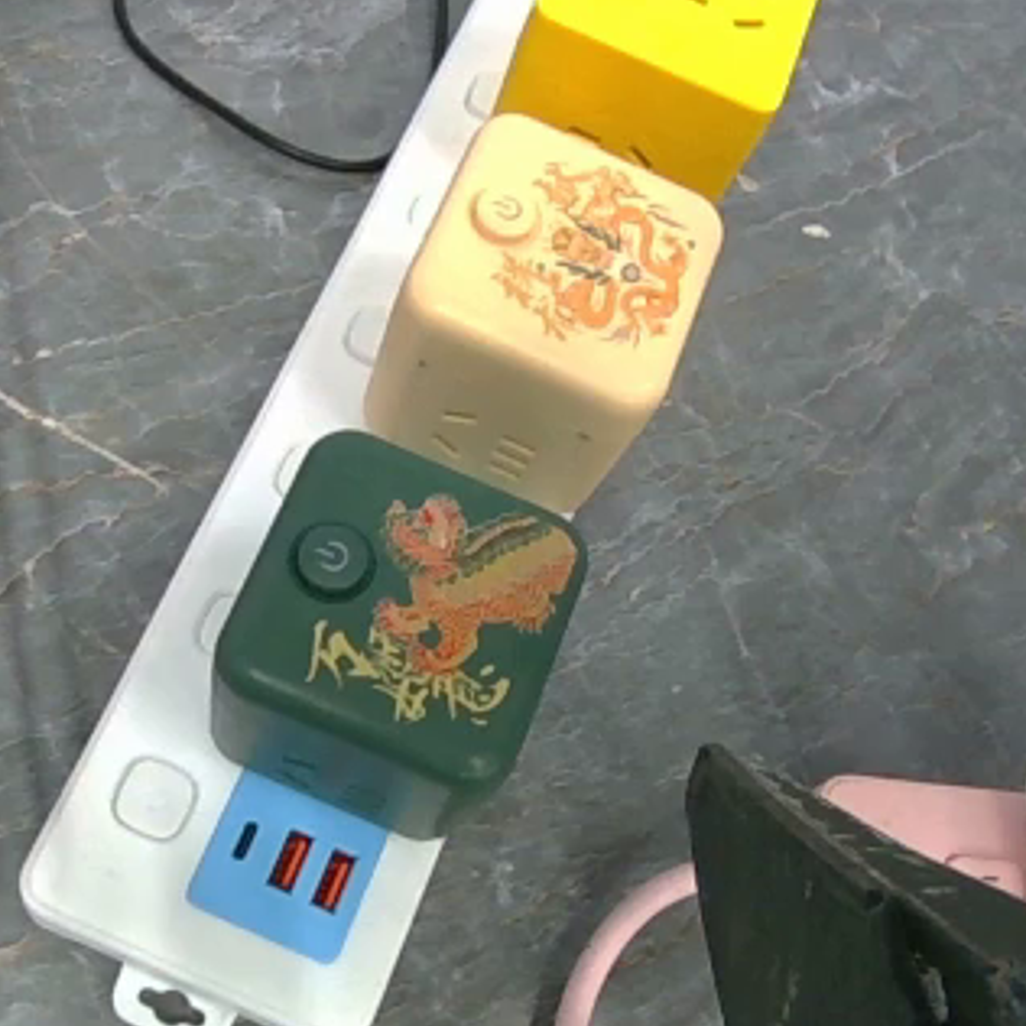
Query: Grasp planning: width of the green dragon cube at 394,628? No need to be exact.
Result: 0.06m
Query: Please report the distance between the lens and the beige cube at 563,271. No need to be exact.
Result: 0.25m
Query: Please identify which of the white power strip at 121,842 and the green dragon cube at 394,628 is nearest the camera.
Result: the green dragon cube
